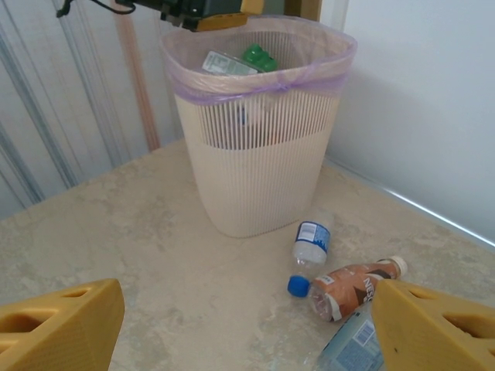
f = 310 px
### To keep a napkin apart from the pale blue bottle at <349, 352>, which side of the photo, right or left, should it be placed on?
left

### If the gripper moved a little to the right in this view, would it get closer to the orange bottle at <351, 287>?
yes

### Which side of the blue-label bottle at <312, 244> do I put my fingers on to slide it closer to the gripper, right or left, in the camera view?
right

